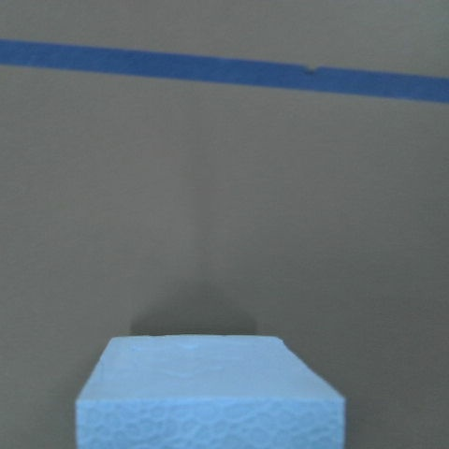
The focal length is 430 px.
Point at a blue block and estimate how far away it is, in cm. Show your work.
Location: (171, 392)
Opposite edges: (81, 391), (336, 391)
Apparent size = 336 − 81 = 255 px
True size ≈ 6.8 cm
Depth = focal length × true size / apparent size = 430 × 6.8 / 255 = 11.5 cm
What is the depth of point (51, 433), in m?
0.18
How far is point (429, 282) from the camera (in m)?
0.18
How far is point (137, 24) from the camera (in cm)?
18.7
